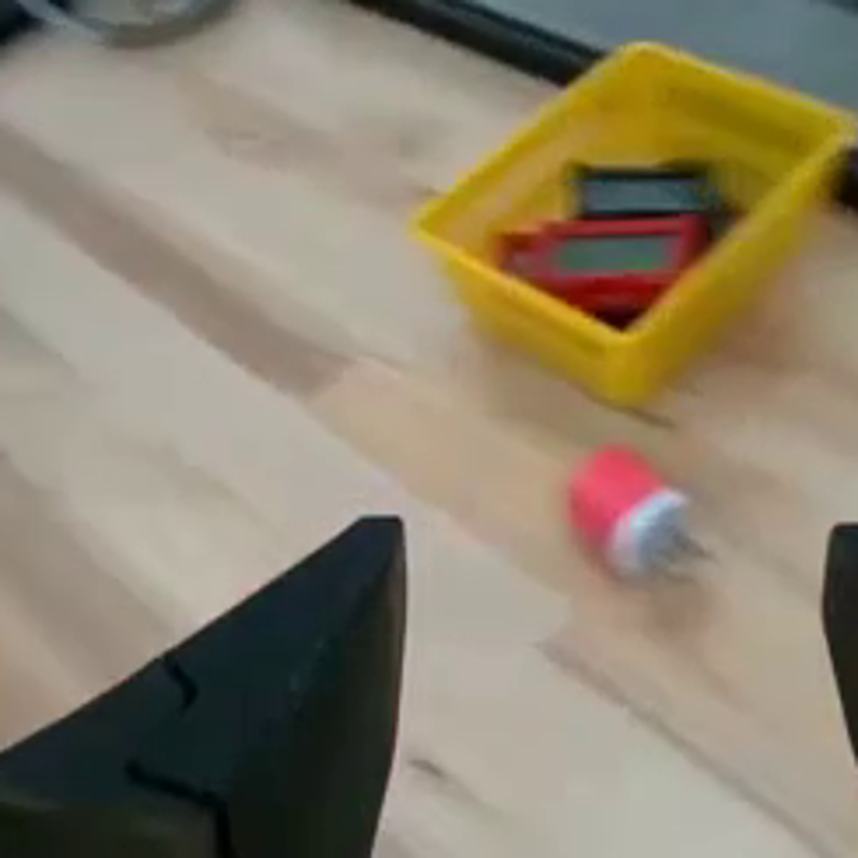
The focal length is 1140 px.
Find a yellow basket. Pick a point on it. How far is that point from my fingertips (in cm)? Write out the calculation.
Where the fingertips would meet: pixel (626, 567), depth ~ 10.9 cm
Yellow basket: pixel (656, 106), depth ~ 52.7 cm
Forward = object depth - fingertip depth = 52.7 - 10.9 = 41.8 cm
Right of the fingertips ~ 5.4 cm
Down from the fingertips ~ -14.2 cm
Total distance = sqrt(forward**2 + right**2 + down**2) = sqrt(41.8**2 + 5.4**2 + (-14.2)**2) = 44.5 cm
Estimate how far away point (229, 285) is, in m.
0.53
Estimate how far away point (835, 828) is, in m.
0.34
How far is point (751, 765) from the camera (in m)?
0.35
